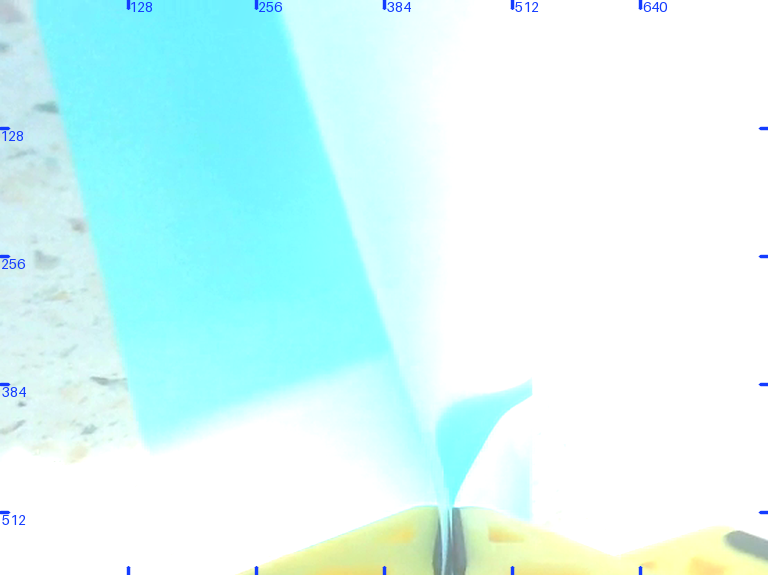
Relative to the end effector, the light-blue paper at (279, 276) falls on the left.
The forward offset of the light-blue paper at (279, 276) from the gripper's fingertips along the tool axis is 0.028 m.
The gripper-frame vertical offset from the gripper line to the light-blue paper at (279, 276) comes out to 0.036 m up.
